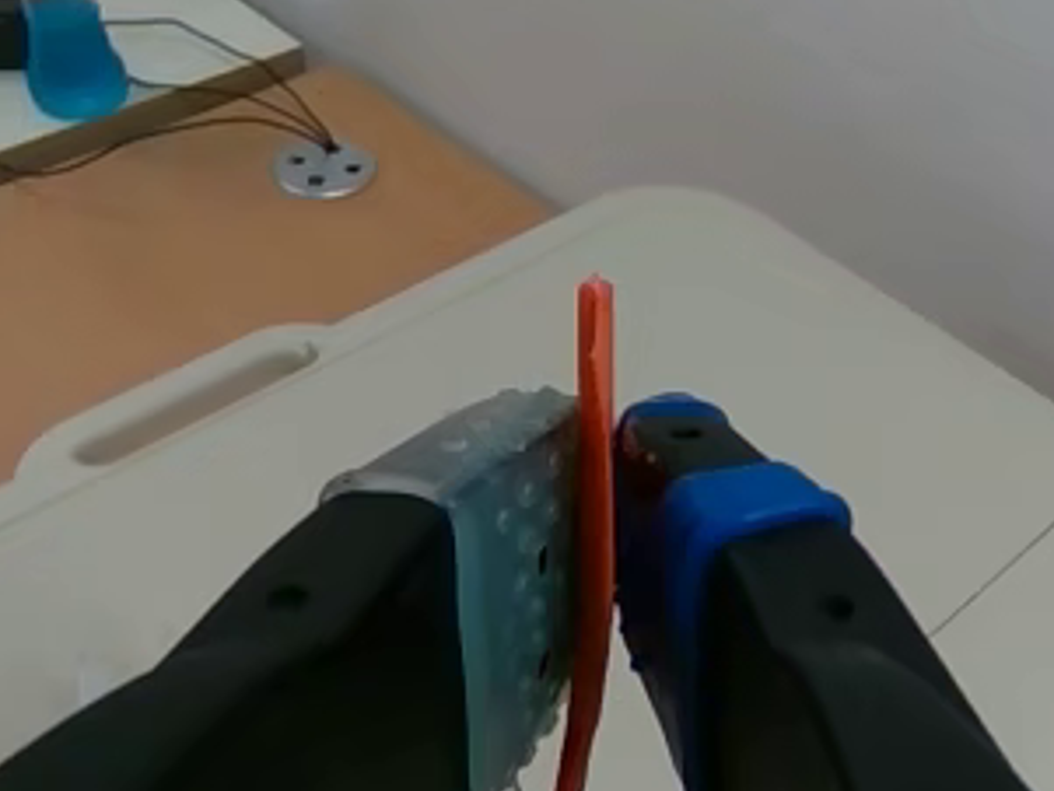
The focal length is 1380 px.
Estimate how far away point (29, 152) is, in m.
0.968
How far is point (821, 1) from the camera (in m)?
0.751
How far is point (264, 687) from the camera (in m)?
0.078
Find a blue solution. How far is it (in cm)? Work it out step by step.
Position in the image: (78, 82)
Opposite edges: (28, 56), (115, 51)
Size in pixels = √((115 − 28)² + (56 − 51)²) = 87 px
True size ≈ 6.0 cm
Distance = focal length × true size ÷ size in pixels = 1380 × 6.0 ÷ 87 = 95.2 cm
